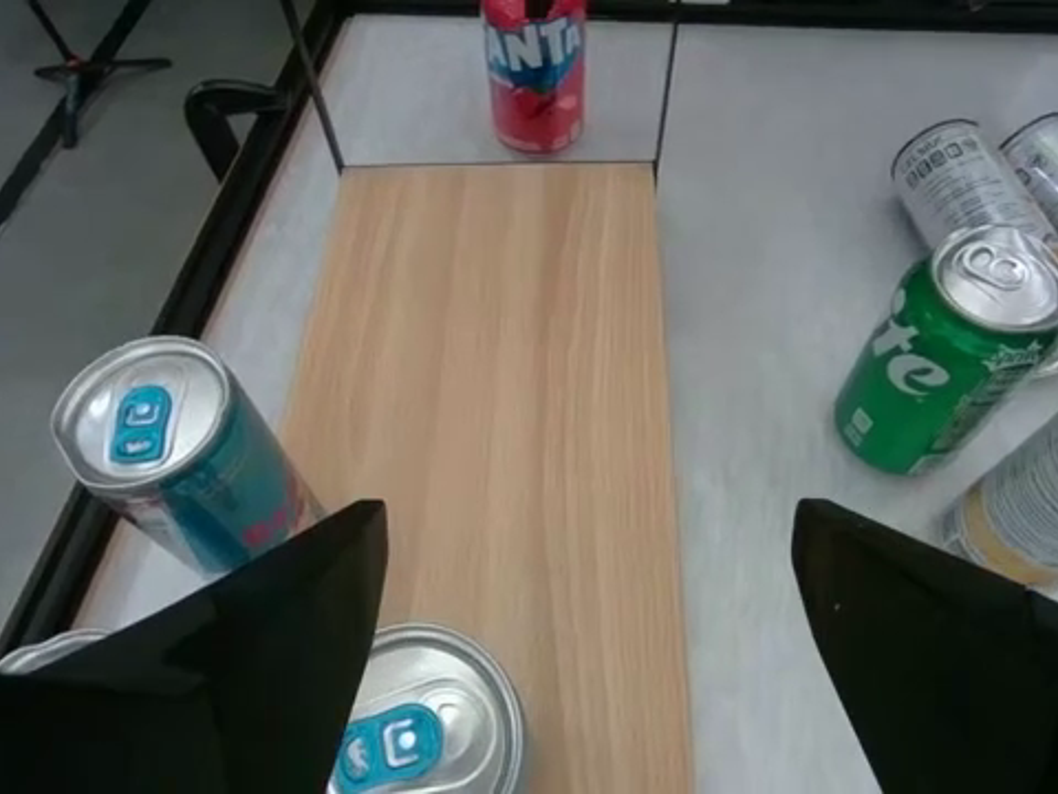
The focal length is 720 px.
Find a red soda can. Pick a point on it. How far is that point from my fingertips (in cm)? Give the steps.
Where the fingertips would meet: pixel (583, 529), depth: about 11.0 cm
Red soda can: pixel (538, 45), depth: about 43.0 cm
Forward = object depth - fingertip depth = 43.0 - 11.0 = 32.0 cm
Right of the fingertips: about 0.3 cm
Down from the fingertips: about -23.6 cm
Total distance = sqrt(forward^2 + right^2 + down^2) = sqrt(32.0^2 + 0.3^2 + (-23.6)^2) = 39.8 cm
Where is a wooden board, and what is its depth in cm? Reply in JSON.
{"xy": [479, 406], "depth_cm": 36.1}
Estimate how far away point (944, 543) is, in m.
0.350
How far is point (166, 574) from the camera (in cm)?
36.7
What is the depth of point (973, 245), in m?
0.289
